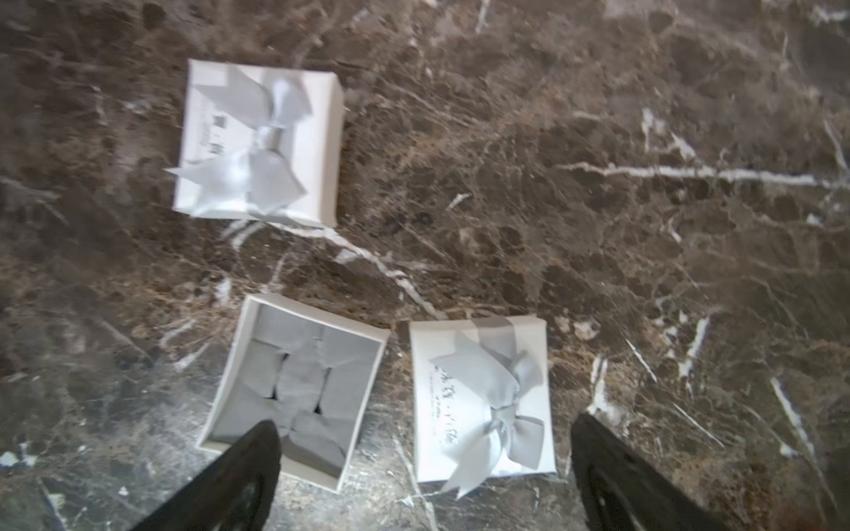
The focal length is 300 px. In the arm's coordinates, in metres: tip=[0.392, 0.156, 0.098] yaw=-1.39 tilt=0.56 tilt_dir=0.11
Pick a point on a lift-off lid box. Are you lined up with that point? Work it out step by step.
Lift-off lid box: at (295, 390)
Going straight down, the gripper lands at: (420, 380)
Gap right in the picture ≈ -0.064 m
Gap up in the picture ≈ -0.005 m
Picture right, in the arm's axes = (cos(yaw), sin(yaw)) = (cos(-1.39), sin(-1.39)) = (0.180, -0.984)
Picture up, in the arm's axes = (-sin(yaw), cos(yaw)) = (0.984, 0.180)
Move = gap right × picture right + gap up × picture up = -0.064 × (0.180, -0.984) + (-0.005) × (0.984, 0.180) = (-0.016, 0.062) m
New position = tip + move = (0.392, 0.156) + (-0.016, 0.062) = (0.376, 0.218) m
Length of the move = √((-0.016)² + 0.062²) = 0.064 m
Lined up (within 0.02 m)? 0.064 ≥ 0.02, so no
